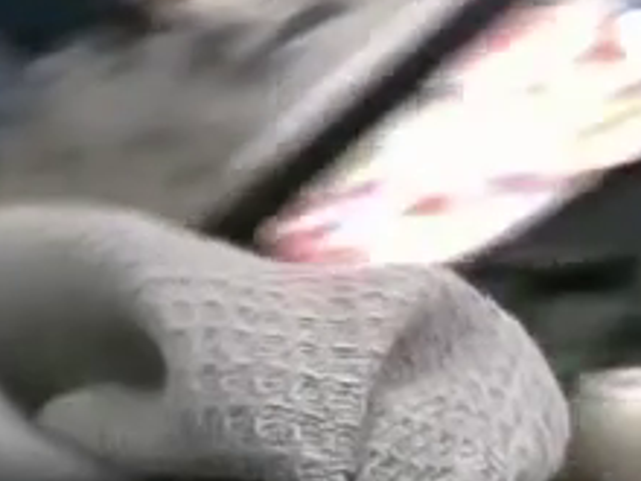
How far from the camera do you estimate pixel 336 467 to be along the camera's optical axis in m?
0.089

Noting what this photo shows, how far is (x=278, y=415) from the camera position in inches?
3.64

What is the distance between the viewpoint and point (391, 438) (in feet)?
0.301

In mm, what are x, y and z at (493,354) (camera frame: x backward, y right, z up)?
(-103, 18, -12)

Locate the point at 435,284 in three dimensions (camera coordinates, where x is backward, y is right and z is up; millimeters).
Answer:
(-105, 12, -5)

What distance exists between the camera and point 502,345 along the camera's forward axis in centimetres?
10.4

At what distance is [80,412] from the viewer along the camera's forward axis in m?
0.118

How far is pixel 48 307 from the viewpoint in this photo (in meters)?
0.122

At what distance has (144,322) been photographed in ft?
0.354

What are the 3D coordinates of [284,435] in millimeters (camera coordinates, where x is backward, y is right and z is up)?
(-91, -4, -19)

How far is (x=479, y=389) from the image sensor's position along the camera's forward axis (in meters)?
0.098

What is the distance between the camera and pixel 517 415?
0.096m
